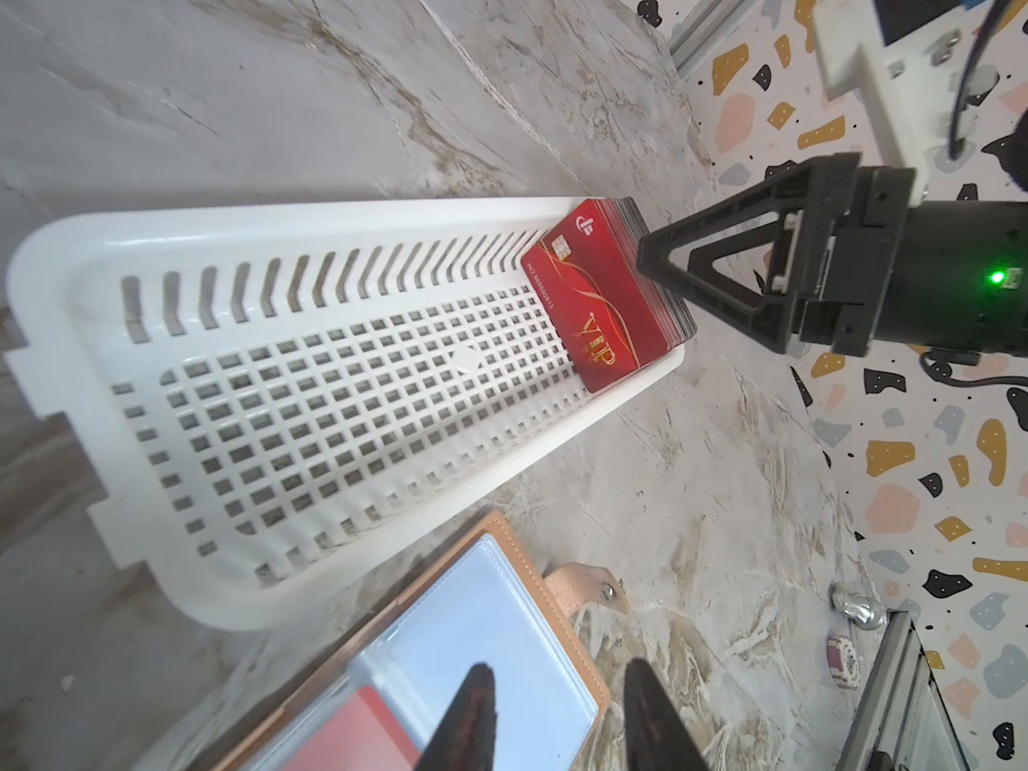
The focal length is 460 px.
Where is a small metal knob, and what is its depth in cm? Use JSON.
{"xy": [856, 614], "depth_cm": 42.1}
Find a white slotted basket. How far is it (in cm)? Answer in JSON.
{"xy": [54, 284], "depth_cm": 10.5}
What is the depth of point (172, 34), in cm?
17.7
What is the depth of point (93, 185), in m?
0.148
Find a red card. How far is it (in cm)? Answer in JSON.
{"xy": [338, 751], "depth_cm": 14.6}
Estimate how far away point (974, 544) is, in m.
0.512
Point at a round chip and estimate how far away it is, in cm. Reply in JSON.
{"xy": [843, 660], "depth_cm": 38.7}
